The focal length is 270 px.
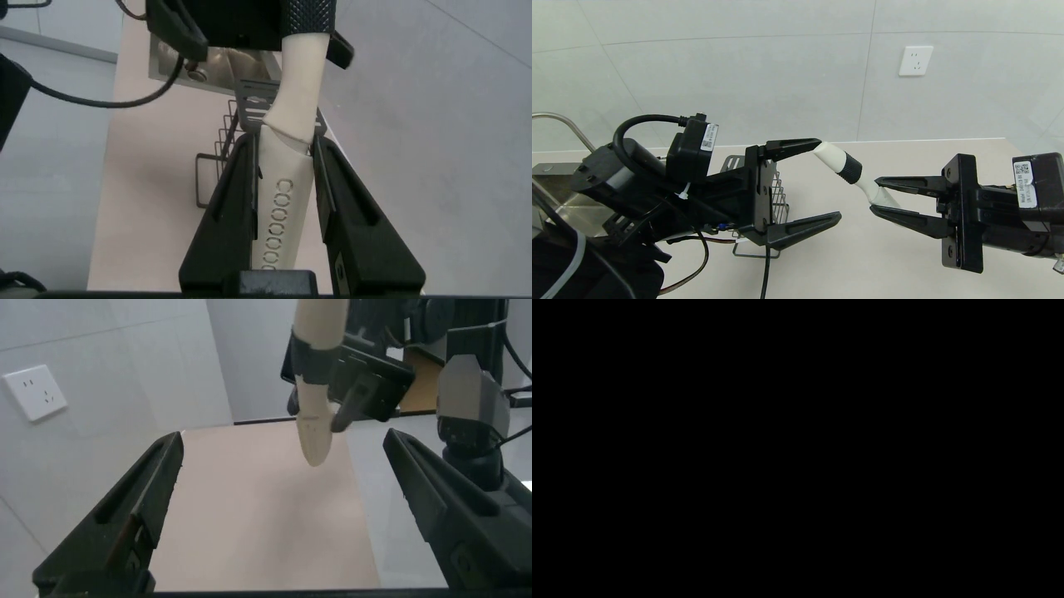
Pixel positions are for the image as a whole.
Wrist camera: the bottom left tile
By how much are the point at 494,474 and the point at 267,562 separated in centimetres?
41.6

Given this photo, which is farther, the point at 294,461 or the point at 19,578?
the point at 294,461

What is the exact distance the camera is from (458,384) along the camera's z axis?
1.302 ft

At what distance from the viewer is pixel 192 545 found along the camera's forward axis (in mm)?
560

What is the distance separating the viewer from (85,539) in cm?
7.2

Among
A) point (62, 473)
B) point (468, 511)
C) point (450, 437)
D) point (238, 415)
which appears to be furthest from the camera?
point (238, 415)

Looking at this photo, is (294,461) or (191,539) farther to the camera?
(294,461)

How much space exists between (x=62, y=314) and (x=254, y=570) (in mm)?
660

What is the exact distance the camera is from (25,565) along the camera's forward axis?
1.594 ft

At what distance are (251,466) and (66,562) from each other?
74.3cm

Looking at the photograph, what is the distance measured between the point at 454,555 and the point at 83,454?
0.721m

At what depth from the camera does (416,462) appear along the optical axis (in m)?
0.100

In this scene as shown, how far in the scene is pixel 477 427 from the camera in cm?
40.8

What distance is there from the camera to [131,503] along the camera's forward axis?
8.4 centimetres

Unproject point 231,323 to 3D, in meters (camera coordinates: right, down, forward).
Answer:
(-0.226, -0.881, 1.844)

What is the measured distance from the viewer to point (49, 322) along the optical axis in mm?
546

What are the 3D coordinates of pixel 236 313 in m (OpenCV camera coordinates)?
(-0.189, -0.935, 1.815)
